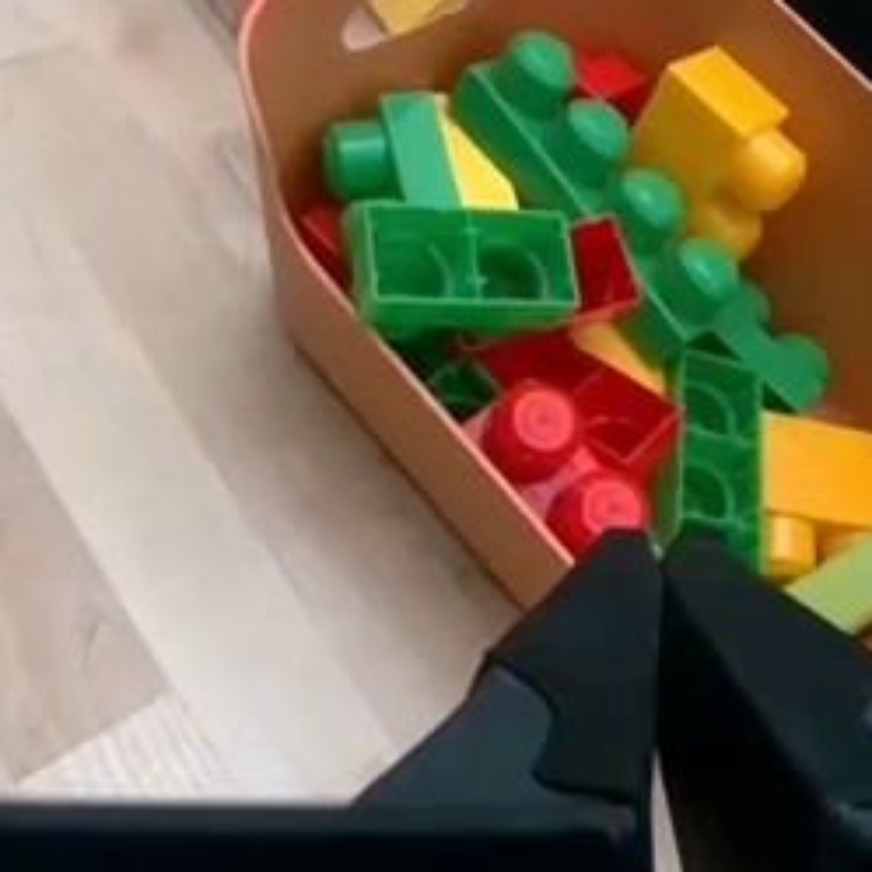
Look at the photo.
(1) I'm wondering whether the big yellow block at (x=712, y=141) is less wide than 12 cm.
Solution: Yep
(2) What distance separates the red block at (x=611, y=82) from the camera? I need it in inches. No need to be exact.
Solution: 17 in
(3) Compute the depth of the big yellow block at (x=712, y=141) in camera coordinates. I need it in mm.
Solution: 397 mm
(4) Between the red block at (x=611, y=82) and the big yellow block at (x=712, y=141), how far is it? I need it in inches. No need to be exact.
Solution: 2 in
